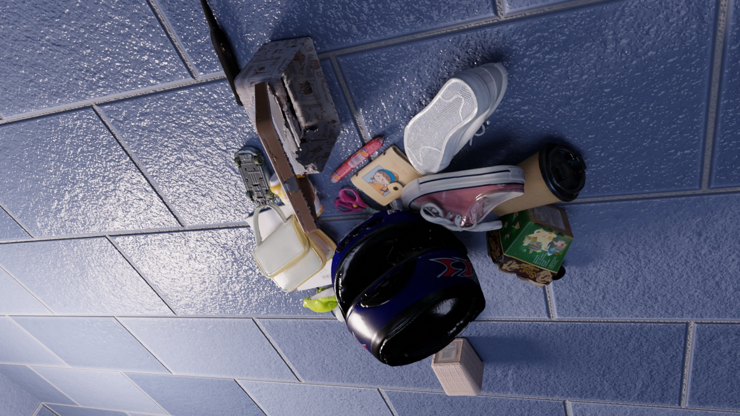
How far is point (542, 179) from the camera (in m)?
0.776
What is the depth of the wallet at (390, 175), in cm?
92.5
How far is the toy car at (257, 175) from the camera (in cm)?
99.3
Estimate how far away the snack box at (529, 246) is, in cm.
89.0
